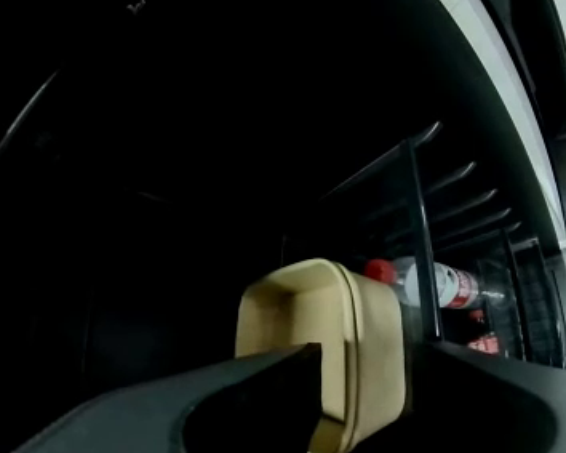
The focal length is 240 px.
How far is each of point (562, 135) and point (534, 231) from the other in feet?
0.819

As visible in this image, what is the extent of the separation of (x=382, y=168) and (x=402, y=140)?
3.0cm

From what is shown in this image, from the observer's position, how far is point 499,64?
0.103 m

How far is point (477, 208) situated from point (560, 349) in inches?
16.90

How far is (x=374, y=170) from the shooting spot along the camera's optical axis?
0.628ft

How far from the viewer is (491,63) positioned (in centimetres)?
10.4

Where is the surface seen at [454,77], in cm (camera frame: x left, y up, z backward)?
(-10.7, 10.3, -11.8)

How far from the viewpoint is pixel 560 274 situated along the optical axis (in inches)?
13.31

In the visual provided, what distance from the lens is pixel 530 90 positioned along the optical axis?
10.9cm

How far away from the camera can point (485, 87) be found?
0.118 metres

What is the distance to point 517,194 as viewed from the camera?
204 millimetres

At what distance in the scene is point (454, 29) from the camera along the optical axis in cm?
9.5

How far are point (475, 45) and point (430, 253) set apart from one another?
0.465 ft

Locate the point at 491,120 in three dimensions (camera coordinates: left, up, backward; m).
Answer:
(-0.162, 0.090, -0.137)

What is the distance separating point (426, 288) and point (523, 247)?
1.412 feet

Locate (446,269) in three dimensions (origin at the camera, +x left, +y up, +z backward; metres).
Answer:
(-0.210, -0.058, -0.262)

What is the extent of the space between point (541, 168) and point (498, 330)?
1.101ft

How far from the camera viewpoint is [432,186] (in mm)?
209
